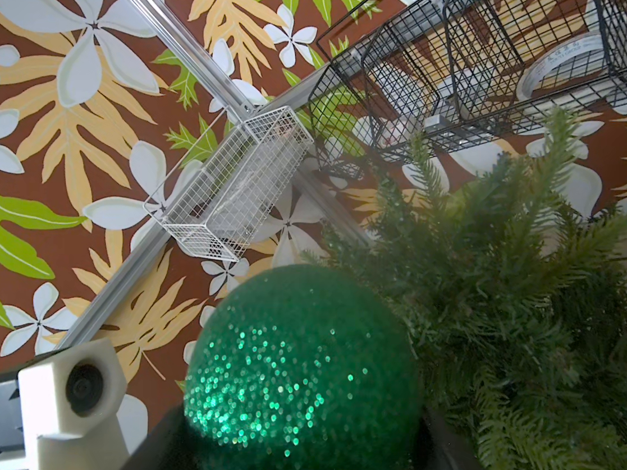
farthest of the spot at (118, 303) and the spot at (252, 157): The spot at (252, 157).
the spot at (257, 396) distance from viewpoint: 3.2 in.
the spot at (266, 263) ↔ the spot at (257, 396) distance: 28.7 in.
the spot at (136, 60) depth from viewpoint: 26.0 in.
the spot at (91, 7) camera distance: 24.4 in.
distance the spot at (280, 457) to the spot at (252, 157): 25.5 in.
